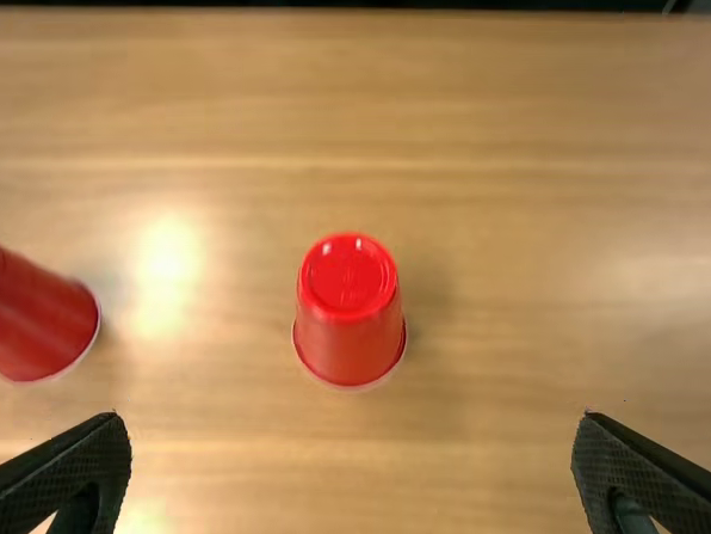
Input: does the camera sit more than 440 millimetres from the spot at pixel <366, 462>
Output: No.
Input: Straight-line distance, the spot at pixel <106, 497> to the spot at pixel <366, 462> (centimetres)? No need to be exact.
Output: It's about 28 centimetres.
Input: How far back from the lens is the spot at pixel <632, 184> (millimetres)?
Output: It's roughly 455 millimetres from the lens.
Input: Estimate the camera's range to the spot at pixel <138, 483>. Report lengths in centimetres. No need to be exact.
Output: Somewhere near 34 centimetres.
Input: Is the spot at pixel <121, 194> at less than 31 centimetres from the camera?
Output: No.
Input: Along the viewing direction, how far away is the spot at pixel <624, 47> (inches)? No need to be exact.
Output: Depth: 21 inches.
